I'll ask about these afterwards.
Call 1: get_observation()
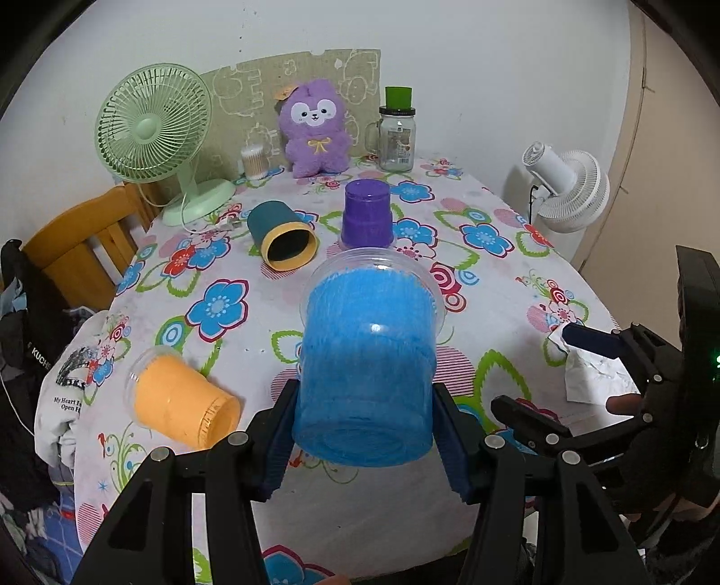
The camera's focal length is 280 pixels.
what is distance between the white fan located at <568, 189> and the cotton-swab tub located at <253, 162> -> about 82.6 cm
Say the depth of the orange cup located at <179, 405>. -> about 15.6 cm
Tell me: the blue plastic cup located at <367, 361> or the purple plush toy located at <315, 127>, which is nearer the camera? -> the blue plastic cup
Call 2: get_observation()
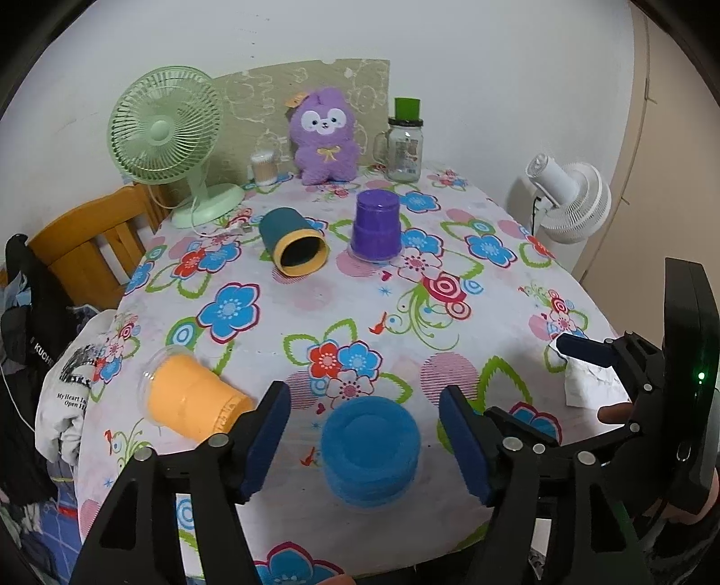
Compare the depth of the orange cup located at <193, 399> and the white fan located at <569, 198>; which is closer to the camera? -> the orange cup
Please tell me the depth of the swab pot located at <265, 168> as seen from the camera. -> about 52.3 cm
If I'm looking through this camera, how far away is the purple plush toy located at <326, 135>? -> about 46.9 cm
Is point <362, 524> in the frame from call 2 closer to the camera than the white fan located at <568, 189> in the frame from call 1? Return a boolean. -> true
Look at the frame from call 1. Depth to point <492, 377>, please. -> about 22.7 cm
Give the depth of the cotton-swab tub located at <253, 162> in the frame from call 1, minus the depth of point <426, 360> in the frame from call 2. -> 24.7 cm
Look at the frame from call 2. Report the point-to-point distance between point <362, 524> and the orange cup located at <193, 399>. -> about 15.3 cm
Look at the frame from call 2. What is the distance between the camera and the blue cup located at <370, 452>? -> about 12.7 cm
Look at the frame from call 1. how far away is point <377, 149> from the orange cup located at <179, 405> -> about 55.4 cm
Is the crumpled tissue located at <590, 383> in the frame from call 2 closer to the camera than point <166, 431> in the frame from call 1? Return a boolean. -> false
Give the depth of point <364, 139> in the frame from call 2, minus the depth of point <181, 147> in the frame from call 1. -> 25.7 cm
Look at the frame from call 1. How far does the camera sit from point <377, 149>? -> about 49.9 cm
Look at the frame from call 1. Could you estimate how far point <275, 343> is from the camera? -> about 25.7 cm
